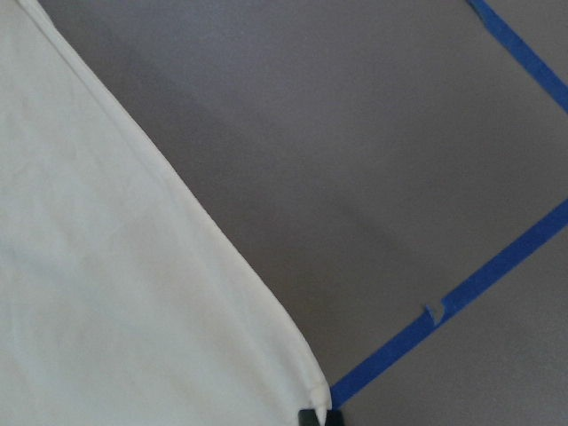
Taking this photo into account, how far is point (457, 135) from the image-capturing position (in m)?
0.221

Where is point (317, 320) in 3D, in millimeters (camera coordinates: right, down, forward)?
(17, 58, 216)

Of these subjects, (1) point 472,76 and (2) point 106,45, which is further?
(2) point 106,45

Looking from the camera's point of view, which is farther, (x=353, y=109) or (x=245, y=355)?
(x=353, y=109)

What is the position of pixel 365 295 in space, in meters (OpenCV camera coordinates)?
(0.042, 0.044, 0.215)

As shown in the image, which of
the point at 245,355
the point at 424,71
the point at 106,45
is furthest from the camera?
the point at 106,45

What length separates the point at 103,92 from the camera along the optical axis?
0.804 ft

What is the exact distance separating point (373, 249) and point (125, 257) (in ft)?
0.446

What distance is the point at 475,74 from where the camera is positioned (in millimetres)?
224

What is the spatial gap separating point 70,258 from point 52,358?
55mm

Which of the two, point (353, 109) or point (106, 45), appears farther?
point (106, 45)

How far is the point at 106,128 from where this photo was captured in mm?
241

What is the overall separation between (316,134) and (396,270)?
0.085 meters

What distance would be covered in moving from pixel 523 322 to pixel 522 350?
13mm

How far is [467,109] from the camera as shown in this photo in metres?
0.222

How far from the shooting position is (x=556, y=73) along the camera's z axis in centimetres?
21.9

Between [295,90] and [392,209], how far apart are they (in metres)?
0.086

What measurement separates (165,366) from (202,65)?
0.170m

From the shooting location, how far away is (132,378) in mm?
216

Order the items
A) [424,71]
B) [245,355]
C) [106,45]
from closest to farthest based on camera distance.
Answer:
[245,355]
[424,71]
[106,45]

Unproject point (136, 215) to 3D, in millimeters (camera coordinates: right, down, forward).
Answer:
(-84, 2, 232)

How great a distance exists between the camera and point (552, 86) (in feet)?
0.716

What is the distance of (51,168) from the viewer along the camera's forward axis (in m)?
0.240
